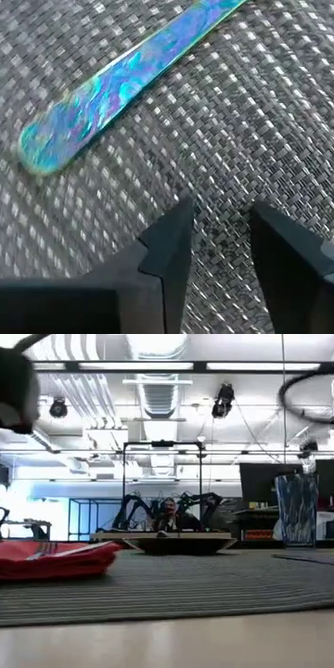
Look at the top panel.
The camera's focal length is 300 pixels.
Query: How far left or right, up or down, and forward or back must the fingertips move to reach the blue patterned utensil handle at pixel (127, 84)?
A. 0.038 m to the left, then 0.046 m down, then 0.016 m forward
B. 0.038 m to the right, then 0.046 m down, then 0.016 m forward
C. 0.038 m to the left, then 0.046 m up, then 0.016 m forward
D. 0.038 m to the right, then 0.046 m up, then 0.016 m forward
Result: C
